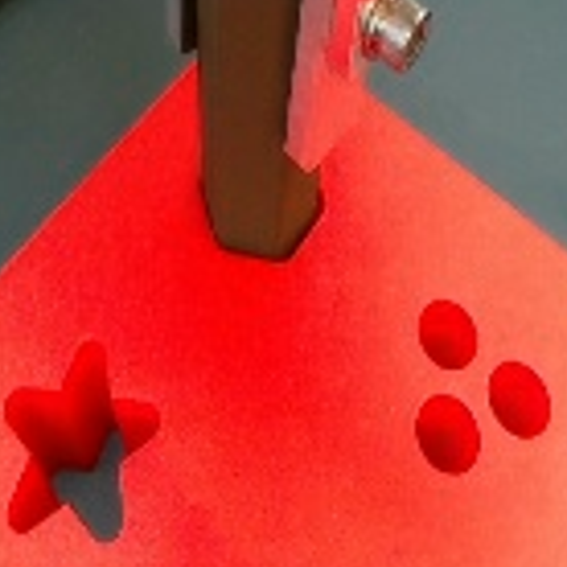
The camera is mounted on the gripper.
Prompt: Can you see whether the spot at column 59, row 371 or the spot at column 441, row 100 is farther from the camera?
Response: spot at column 441, row 100

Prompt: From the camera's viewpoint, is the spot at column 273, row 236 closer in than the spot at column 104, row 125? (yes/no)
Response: yes

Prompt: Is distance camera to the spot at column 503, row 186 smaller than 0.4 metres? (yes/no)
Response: yes

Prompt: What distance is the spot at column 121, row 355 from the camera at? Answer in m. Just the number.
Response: 0.162

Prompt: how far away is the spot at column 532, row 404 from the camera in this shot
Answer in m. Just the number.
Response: 0.173

